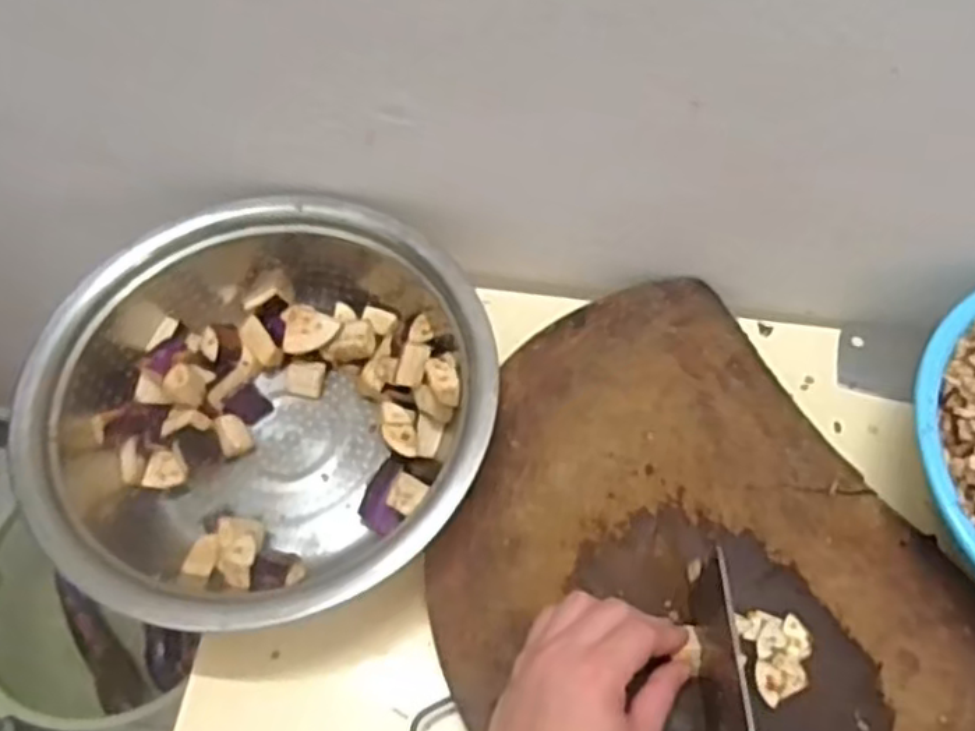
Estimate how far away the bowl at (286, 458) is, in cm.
56.9
